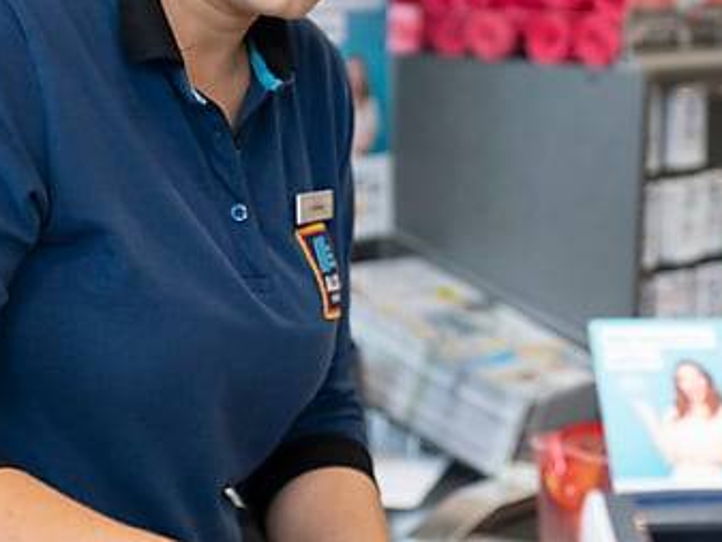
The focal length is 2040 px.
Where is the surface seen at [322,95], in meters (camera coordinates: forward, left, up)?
(1.92, 0.03, 0.16)

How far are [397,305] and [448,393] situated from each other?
0.73ft

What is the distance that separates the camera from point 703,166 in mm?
3144

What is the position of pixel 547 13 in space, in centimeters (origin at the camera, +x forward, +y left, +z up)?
(295, -27, 37)

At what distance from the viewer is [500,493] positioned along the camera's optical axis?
2.61m

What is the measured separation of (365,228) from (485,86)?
0.95ft

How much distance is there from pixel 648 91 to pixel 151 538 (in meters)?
1.55

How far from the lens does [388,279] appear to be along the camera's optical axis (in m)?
3.09

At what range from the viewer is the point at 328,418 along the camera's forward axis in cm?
202

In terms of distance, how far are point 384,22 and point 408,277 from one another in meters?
0.39

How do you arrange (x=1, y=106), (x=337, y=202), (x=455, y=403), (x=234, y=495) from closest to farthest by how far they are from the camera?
(x=1, y=106), (x=337, y=202), (x=234, y=495), (x=455, y=403)

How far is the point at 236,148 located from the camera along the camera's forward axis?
175 cm

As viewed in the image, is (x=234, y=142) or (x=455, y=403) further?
(x=455, y=403)

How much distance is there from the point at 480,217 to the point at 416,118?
0.20 meters

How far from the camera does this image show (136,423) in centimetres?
168

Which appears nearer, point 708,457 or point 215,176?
point 708,457

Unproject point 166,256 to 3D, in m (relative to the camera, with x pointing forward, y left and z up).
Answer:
(1.65, 0.15, 0.01)

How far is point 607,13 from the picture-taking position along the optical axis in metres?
2.87

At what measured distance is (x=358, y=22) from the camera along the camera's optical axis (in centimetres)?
310

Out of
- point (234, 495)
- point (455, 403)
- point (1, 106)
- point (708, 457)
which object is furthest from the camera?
point (455, 403)

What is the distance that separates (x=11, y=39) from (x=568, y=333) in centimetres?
153

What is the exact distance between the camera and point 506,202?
3058mm

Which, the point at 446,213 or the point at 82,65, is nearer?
the point at 82,65
